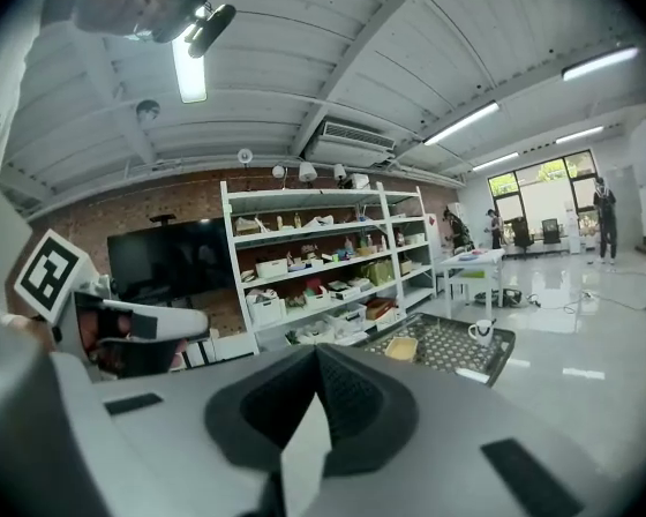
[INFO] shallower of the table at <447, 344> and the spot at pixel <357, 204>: The table at <447, 344>
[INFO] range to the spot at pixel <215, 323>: 187 cm
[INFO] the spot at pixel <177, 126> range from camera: 134 cm
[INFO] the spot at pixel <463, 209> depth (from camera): 466 cm
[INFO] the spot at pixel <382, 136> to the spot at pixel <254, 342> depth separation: 75 cm
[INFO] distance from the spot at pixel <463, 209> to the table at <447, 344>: 592 cm
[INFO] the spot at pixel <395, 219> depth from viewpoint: 243 cm
